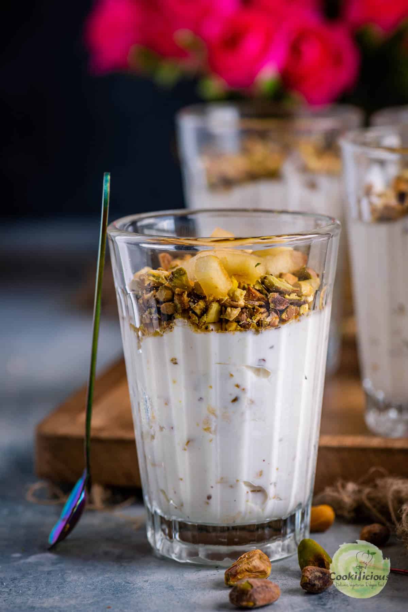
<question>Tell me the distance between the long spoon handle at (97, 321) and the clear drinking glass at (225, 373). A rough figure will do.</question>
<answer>2 in.</answer>
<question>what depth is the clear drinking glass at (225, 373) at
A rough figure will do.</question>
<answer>16 in.</answer>
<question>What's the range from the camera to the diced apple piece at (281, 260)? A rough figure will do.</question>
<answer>16 in.</answer>
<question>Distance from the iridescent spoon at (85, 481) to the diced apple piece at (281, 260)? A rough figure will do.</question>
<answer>4 in.</answer>
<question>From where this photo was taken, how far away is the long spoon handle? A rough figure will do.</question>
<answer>17 in.</answer>
